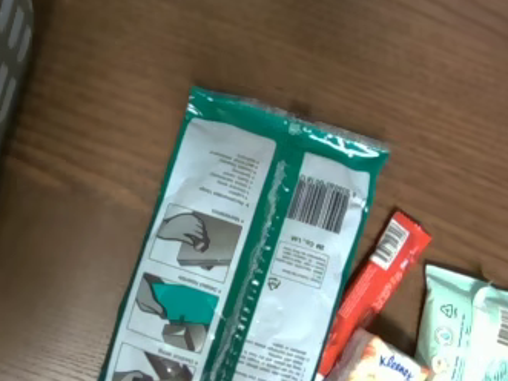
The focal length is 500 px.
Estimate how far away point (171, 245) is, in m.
0.322
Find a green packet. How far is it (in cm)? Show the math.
Pixel: (266, 195)
Edge pixels: (124, 296), (317, 359)
Size in the image = √((317 - 124)² + (359 - 296)²) = 203 px
Real size ≈ 13.1 cm
Depth = focal length × real size / size in the image = 500 × 13.1 / 203 = 32.3 cm
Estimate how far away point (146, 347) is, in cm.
31.9
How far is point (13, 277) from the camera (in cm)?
33.1
